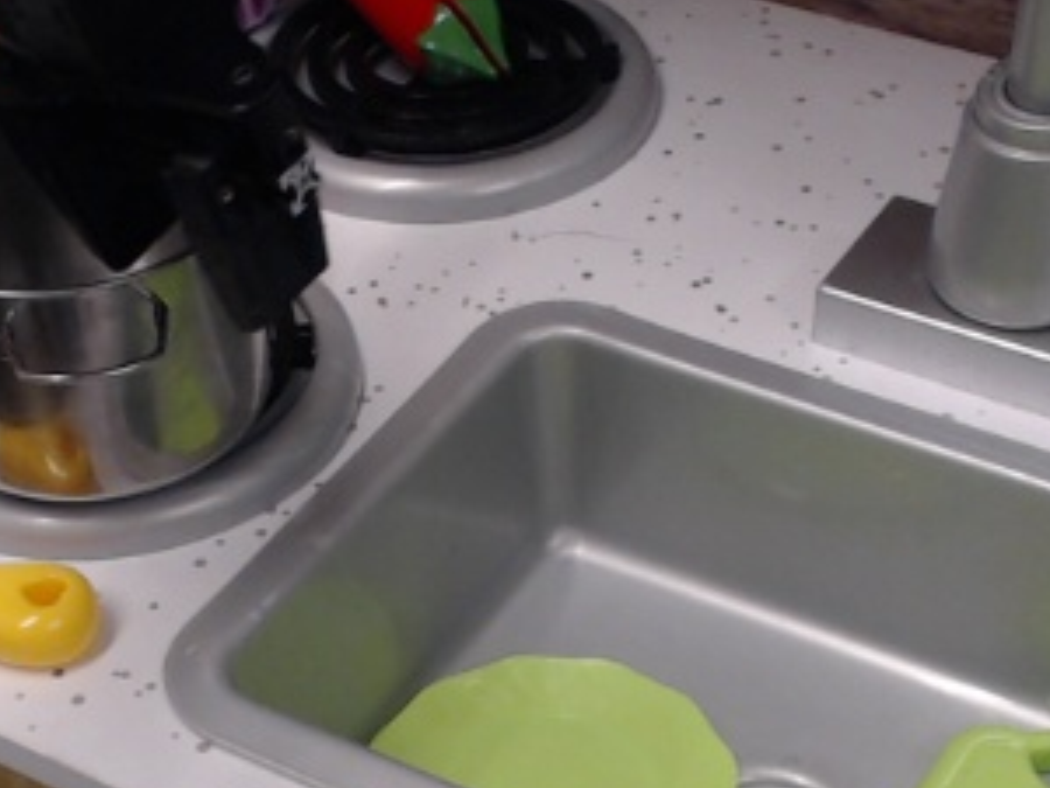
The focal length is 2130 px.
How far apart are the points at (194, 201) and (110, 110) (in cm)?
3.8
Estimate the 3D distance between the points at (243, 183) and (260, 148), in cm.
1.4
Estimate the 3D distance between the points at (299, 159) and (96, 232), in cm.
8.2
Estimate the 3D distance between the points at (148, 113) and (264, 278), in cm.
4.2
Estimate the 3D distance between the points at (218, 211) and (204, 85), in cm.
2.6
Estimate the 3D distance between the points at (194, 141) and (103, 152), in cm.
5.8
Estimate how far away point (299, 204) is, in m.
0.435
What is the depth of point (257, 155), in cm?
43.5
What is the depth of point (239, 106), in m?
0.416
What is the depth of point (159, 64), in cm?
43.1
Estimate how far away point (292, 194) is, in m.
0.432
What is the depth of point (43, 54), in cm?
44.0
